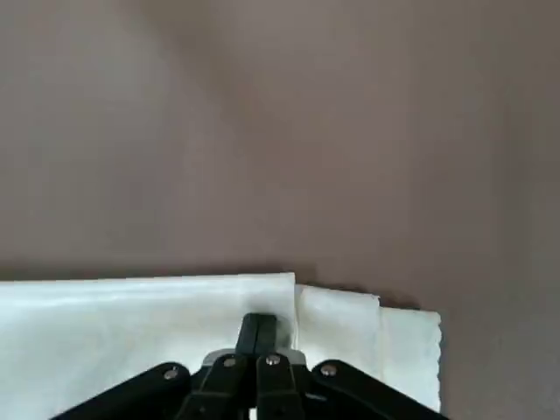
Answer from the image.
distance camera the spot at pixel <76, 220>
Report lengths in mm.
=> 175 millimeters
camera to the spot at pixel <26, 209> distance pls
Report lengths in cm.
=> 18 centimeters
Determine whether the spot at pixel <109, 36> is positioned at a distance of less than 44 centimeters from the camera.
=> yes
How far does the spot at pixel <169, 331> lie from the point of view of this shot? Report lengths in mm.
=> 156 millimeters
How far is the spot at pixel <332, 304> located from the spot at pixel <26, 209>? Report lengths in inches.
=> 7 inches
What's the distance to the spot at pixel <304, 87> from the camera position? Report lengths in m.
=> 0.17 meters
